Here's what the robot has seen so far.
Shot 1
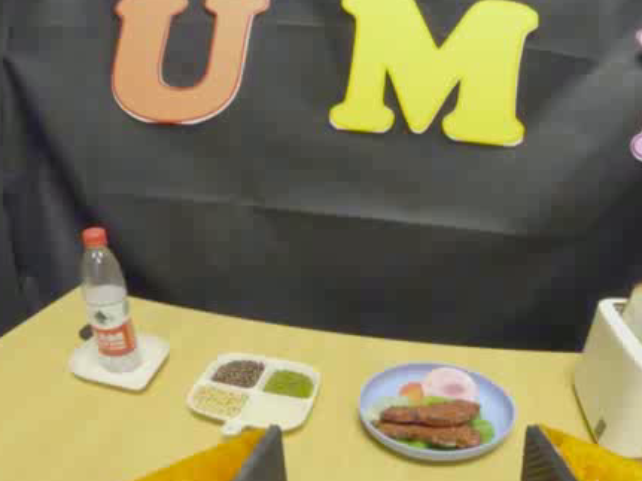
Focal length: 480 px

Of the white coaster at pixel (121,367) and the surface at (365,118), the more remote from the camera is the surface at (365,118).
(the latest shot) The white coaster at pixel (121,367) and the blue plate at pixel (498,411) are 508 mm apart.
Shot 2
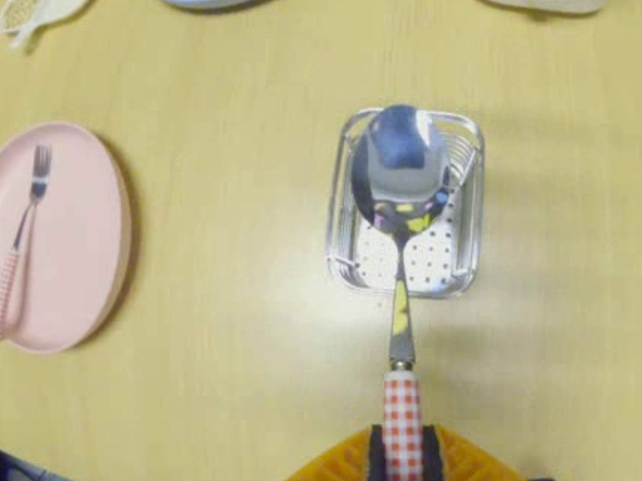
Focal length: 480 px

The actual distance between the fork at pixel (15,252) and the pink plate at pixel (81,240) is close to 88 mm.
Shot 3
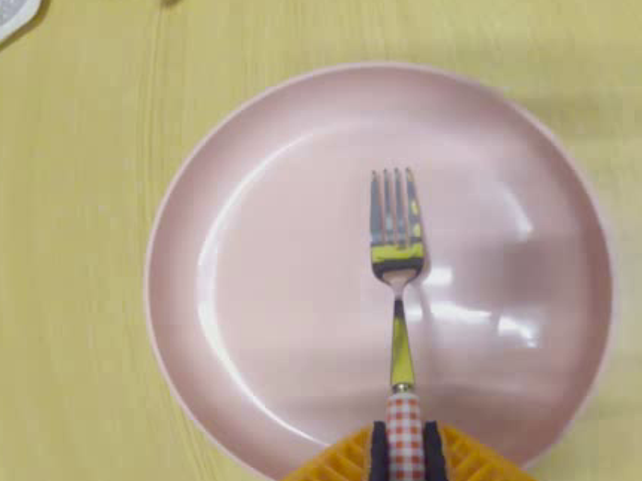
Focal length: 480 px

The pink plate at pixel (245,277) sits 218 mm from the camera.
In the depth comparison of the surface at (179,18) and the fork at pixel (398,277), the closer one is the fork at pixel (398,277).
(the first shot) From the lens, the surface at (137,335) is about 704 mm away.
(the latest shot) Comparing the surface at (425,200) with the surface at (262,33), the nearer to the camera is the surface at (425,200).
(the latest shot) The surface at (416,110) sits 199 mm from the camera.
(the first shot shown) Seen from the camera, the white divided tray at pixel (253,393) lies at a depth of 590 mm.
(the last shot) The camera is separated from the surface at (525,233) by 183 mm.
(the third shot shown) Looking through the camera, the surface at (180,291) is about 217 mm away.
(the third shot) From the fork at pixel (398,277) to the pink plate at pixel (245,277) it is 71 mm.
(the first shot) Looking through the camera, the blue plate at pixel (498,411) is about 558 mm away.
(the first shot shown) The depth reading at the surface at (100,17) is 796 mm.
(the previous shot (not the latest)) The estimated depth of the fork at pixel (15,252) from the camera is 381 mm.
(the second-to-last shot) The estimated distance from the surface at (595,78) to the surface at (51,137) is 468 mm.
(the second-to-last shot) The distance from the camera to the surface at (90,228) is 366 mm.
